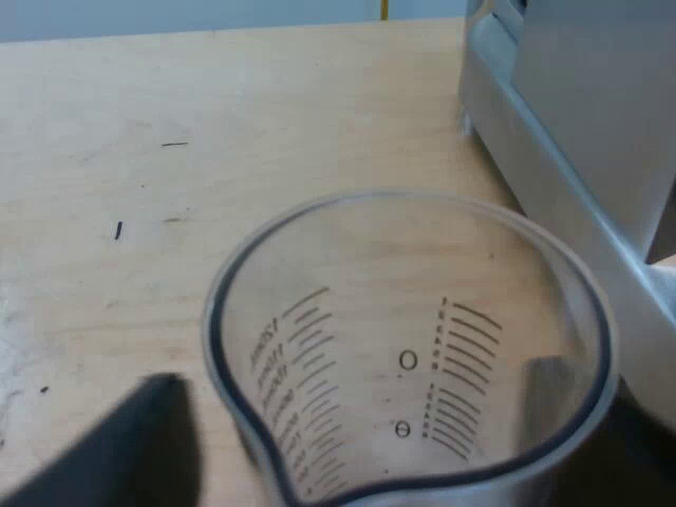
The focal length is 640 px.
What's the camera depth reading for pixel (166, 467)? Answer in millimetres. Just the number. -> 109
How far is pixel (213, 465) away from pixel (387, 57)? Answer in millimetres. Just the number. -> 294
is pixel (387, 57) behind pixel (23, 227) depth-wise
Return a boolean. -> True
Measure how far pixel (23, 227) and pixel (389, 261) are from each other. Answer in millimetres. Just the number. -> 226
How much distance separates the camera from pixel (389, 261)? Answer in millimetres. Just the number. -> 110
In terms of distance from the camera, by what margin does pixel (313, 76) exceed pixel (277, 255)? Answer in millimetres. Just the number. -> 285
In this picture, how far from the camera is pixel (213, 465)? Answer in millimetres. Just the number. -> 195
